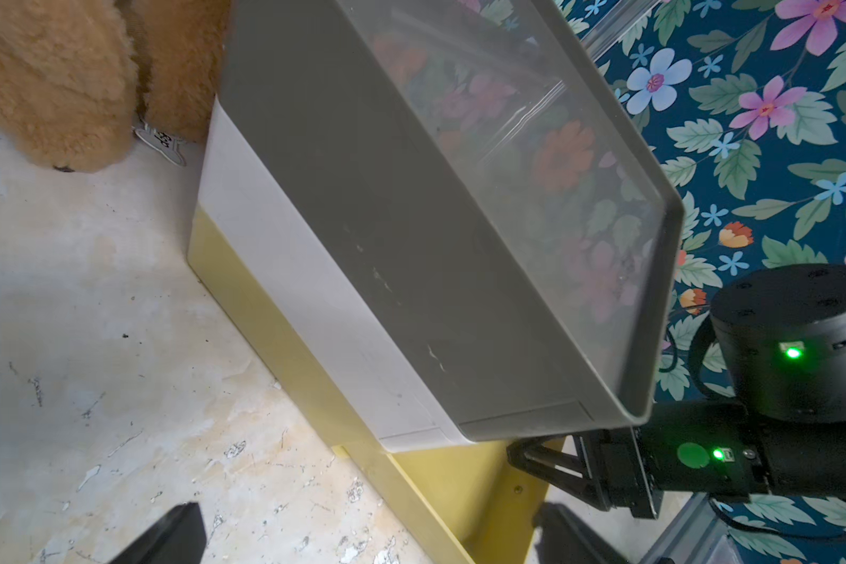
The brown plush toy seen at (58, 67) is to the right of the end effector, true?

No.

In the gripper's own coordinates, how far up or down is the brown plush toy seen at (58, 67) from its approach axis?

Up by 115 mm.

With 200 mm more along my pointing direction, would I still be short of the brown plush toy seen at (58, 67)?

No.

